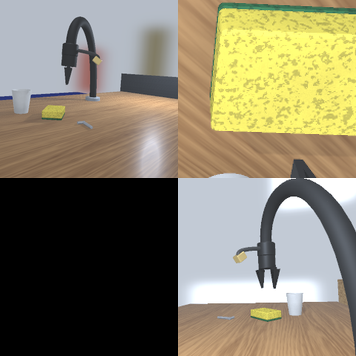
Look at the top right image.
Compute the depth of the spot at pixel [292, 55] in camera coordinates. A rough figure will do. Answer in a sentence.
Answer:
From where the picture was taken, the spot at pixel [292, 55] is about 23 centimeters away.
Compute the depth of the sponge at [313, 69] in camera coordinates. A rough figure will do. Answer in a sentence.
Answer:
From where the picture was taken, the sponge at [313, 69] is about 23 centimeters away.
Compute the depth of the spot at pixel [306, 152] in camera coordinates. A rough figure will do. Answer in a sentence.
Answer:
From where the picture was taken, the spot at pixel [306, 152] is about 32 centimeters away.
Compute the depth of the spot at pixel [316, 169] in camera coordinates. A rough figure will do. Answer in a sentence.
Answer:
From where the picture was taken, the spot at pixel [316, 169] is about 34 centimeters away.
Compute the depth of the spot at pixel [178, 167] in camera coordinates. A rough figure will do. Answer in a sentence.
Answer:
From where the picture was taken, the spot at pixel [178, 167] is about 32 centimeters away.
